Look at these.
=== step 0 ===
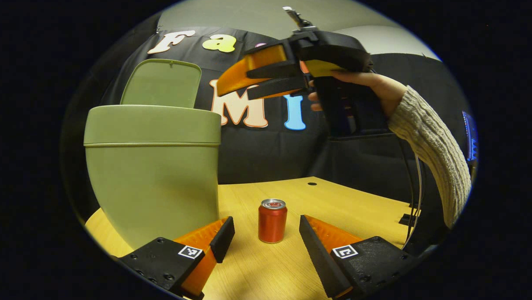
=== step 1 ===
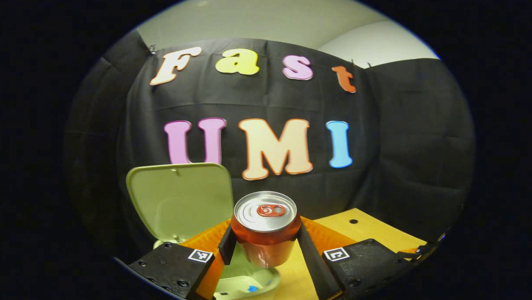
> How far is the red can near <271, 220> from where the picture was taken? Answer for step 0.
Maybe 218 mm.
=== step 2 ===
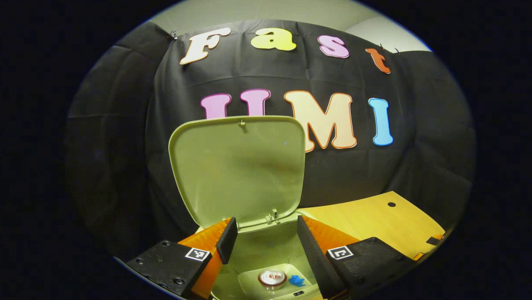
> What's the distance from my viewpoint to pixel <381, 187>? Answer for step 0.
Pixel <381, 187> sits about 650 mm away.
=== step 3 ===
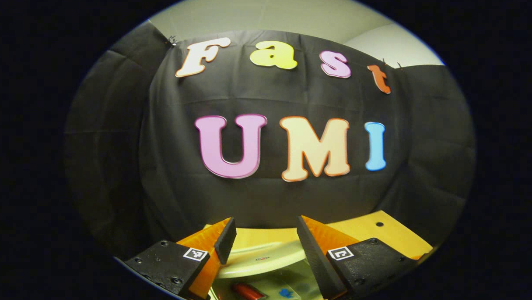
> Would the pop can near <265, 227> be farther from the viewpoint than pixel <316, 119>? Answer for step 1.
No.
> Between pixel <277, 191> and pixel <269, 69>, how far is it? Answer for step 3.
It comes to 602 mm.
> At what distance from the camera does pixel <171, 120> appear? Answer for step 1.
That's 510 mm.
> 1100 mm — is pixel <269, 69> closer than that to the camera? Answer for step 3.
Yes.
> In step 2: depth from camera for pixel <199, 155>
Around 154 mm.
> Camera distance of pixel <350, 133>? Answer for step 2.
I'd say 560 mm.
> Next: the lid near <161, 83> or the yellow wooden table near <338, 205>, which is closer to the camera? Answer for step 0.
I'd say the lid.
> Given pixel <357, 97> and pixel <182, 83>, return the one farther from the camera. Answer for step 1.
Pixel <357, 97> is deeper.
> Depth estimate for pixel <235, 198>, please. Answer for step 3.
It's about 569 mm away.
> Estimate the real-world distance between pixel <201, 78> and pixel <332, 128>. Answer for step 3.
Roughly 632 mm.
